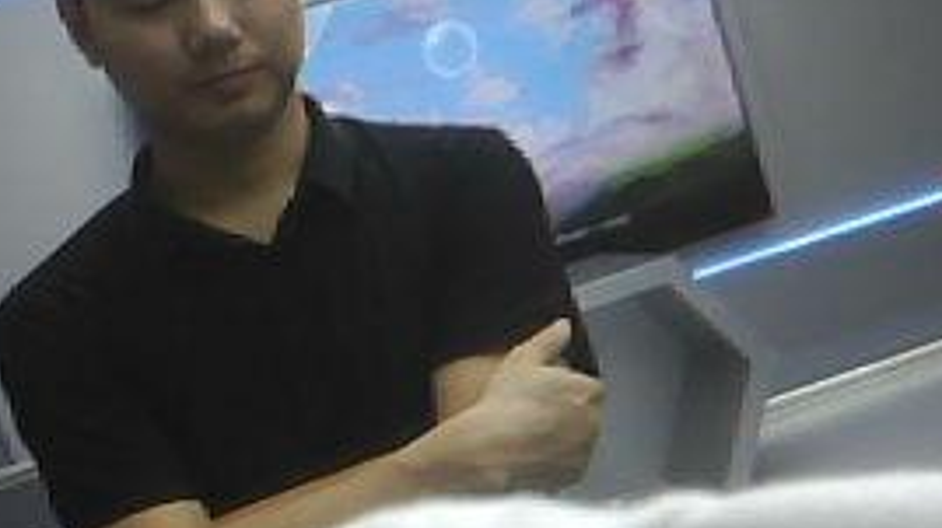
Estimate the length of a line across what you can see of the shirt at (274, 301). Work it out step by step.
Physical size ≈ 39.5 cm
Opposite edges: (7, 397), (541, 206)
Size in pixels = √((541 − 7)² + (397 − 206)²) = 567 px
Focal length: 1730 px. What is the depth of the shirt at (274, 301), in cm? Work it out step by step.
Distance = focal length × physical size / size in pixels = 1730 × 39.5 / 567 = 120.5 cm
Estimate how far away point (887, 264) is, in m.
4.798
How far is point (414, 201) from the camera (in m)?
1.213
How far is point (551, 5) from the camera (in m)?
4.610
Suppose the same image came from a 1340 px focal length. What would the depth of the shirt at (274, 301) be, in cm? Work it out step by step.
Distance = focal length × physical size / size in pixels = 1340 × 39.5 / 567 = 93.4 cm
